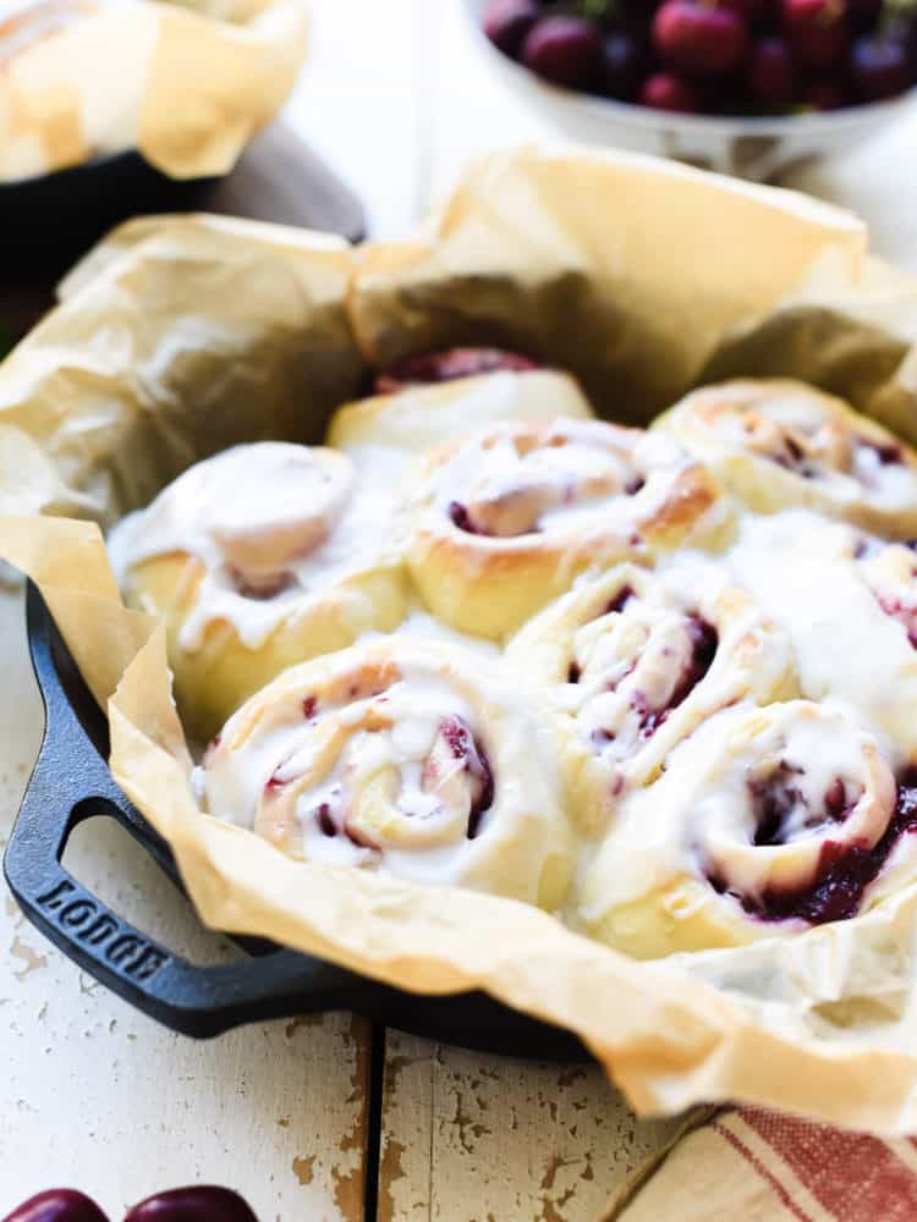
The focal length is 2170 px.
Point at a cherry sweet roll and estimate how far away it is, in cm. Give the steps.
Location: (399, 770)
Endpoints: (223, 730), (564, 814)
Size in the image = √((564 - 223)² + (814 - 730)²) = 351 px
Actual size ≈ 7.4 cm
Depth = focal length × actual size / size in the image = 2170 × 7.4 / 351 = 45.7 cm
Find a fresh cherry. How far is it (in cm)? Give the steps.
Location: (565, 51)
Endpoints: (530, 33), (602, 71)
Size in the image = √((602 - 530)² + (71 - 33)²) = 81 px
Actual size ≈ 2.4 cm
Depth = focal length × actual size / size in the image = 2170 × 2.4 / 81 = 64.3 cm
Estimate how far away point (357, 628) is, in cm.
50.6
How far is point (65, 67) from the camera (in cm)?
62.4
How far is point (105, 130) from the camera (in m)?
0.625
